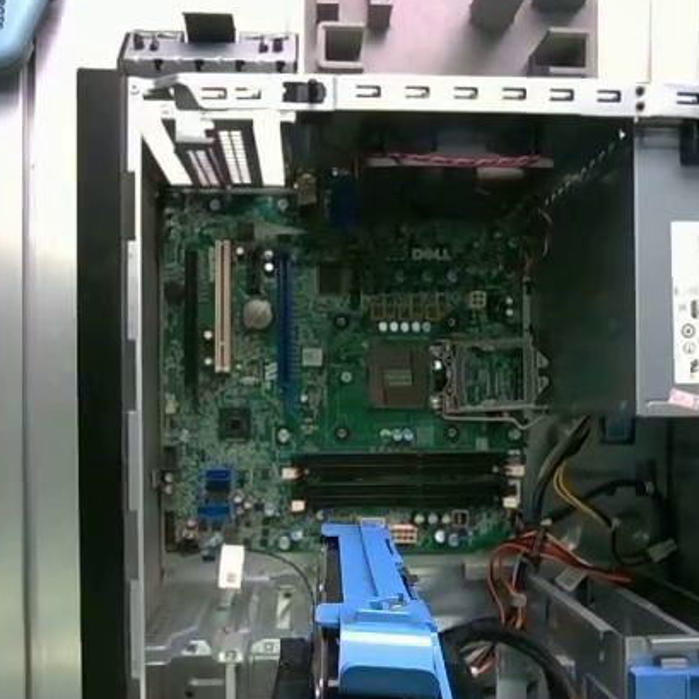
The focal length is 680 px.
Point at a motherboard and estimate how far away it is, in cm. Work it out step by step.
Pixel: (352, 378)
Edge pixels: (163, 371), (541, 374)
Size in the image = √((541 − 163)² + (374 − 371)²) = 378 px
Real size ≈ 24.7 cm
Distance = focal length × real size / size in the image = 680 × 24.7 / 378 = 44.4 cm
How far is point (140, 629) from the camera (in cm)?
30.1
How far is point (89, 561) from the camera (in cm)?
29.5
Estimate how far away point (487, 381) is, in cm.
45.8
